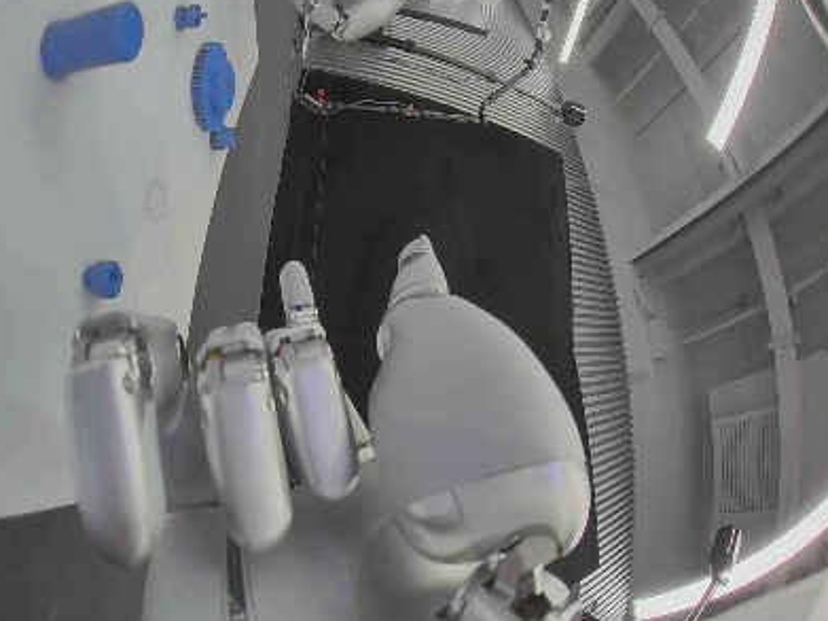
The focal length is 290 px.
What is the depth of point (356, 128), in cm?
91.7
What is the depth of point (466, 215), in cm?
97.1
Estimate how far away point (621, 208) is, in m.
1.346
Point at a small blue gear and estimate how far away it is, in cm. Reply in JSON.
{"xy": [214, 79], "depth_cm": 17.9}
